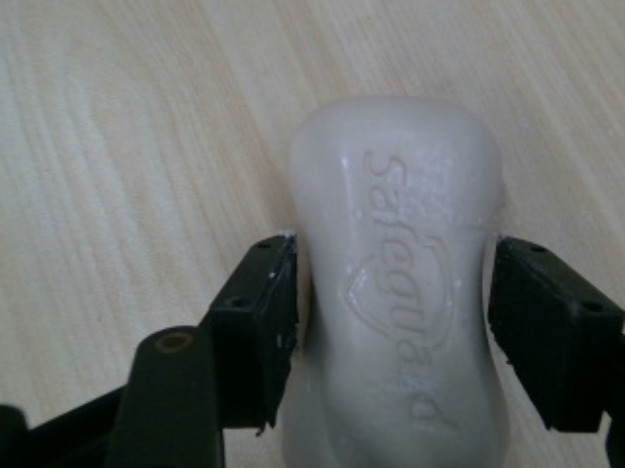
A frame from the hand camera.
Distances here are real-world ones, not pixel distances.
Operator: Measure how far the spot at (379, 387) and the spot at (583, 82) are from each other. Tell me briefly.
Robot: Estimated: 11.5 cm.
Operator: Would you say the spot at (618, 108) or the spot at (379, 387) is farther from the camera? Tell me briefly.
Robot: The more distant is the spot at (618, 108).
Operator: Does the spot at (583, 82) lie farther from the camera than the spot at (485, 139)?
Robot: Yes
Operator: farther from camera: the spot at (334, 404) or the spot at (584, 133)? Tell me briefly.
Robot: The spot at (584, 133).
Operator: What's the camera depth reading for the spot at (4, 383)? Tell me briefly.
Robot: 11.5 cm, roughly.
